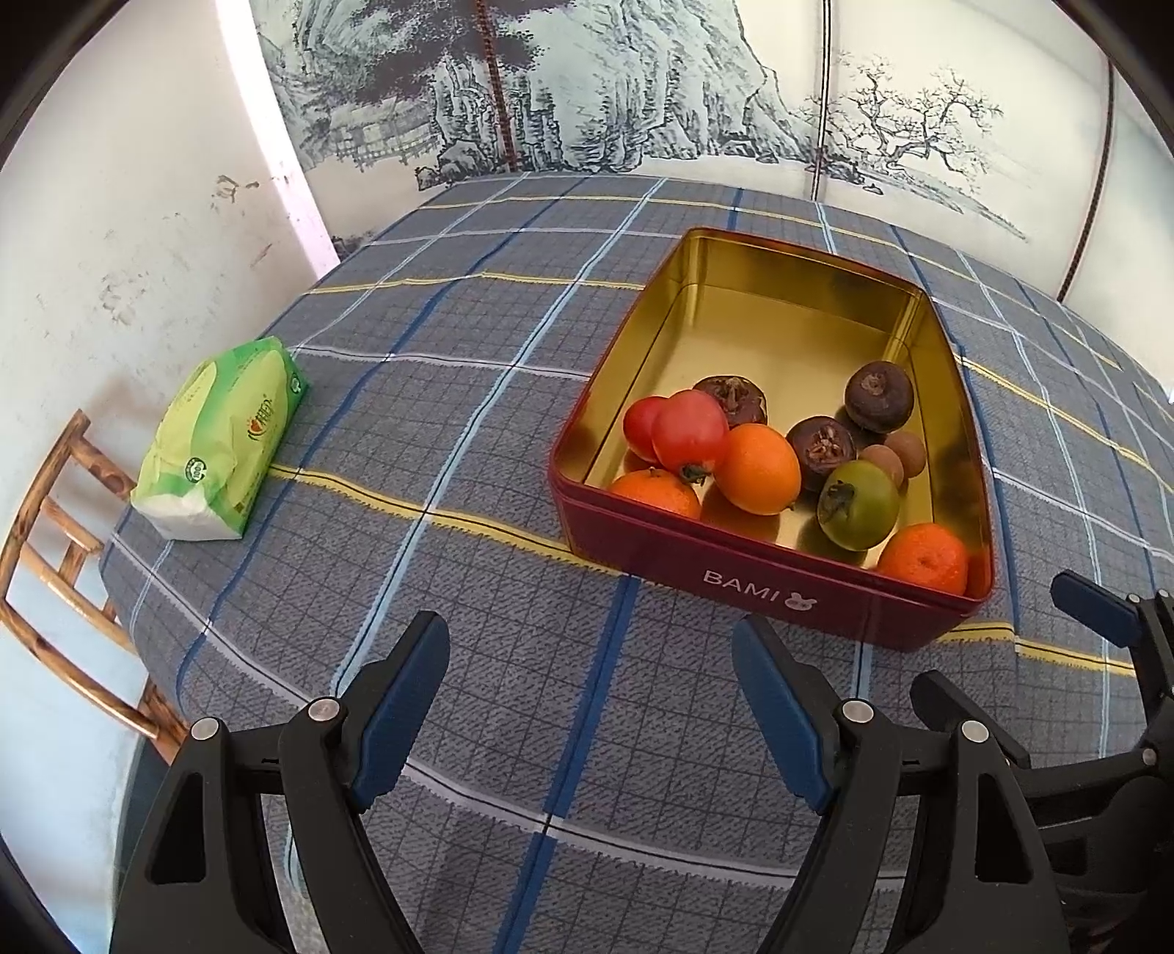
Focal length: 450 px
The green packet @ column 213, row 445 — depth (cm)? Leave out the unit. 19.4
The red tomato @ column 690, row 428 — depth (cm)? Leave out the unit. 16.3
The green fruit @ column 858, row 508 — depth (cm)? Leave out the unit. 15.6
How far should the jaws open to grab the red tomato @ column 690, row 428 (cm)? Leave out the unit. 3.0
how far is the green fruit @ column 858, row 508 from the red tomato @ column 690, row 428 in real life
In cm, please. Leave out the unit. 7.5
